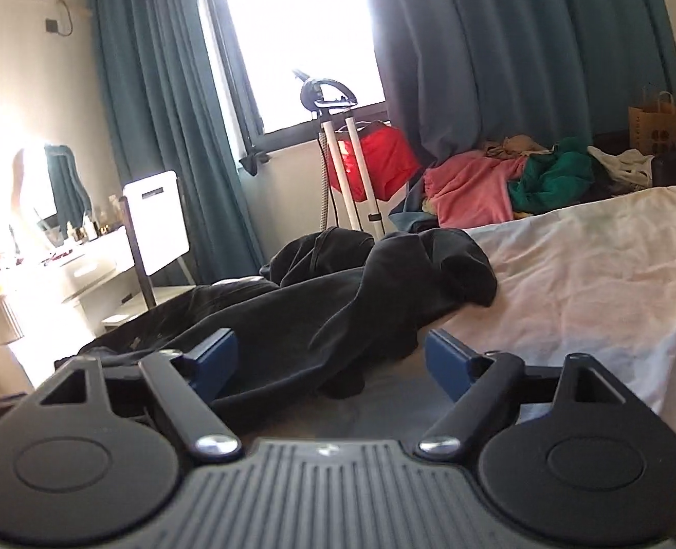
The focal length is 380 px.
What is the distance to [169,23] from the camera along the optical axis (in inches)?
65.44

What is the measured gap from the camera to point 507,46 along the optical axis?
1.326 meters

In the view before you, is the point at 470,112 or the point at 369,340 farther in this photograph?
the point at 470,112

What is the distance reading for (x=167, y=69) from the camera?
5.849 feet

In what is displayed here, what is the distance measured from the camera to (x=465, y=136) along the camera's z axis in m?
1.512

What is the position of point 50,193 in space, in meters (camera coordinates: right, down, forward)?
(-1.623, -0.428, 1.692)

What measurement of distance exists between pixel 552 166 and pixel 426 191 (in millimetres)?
515

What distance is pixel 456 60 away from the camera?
55.89 inches

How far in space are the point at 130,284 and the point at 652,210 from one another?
2321 millimetres

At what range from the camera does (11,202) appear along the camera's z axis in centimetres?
143.4

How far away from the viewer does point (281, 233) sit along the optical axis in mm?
2075

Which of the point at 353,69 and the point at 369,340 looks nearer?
the point at 369,340

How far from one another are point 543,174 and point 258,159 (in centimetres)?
139.8

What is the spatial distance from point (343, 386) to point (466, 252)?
24.5cm

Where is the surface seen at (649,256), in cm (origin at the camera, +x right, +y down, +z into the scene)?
(47.9, -1.8, 44.8)

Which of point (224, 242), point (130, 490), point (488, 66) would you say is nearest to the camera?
point (130, 490)

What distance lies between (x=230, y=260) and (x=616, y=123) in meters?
2.116

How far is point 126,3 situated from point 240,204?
155.4 centimetres

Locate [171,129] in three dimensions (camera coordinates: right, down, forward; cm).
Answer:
(-97.4, -83.3, 198.2)

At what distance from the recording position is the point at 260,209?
2072 millimetres

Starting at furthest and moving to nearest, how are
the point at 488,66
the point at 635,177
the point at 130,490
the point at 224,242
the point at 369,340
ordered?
the point at 224,242, the point at 488,66, the point at 635,177, the point at 369,340, the point at 130,490

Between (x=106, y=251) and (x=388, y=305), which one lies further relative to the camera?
(x=106, y=251)

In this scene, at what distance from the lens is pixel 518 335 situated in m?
0.412
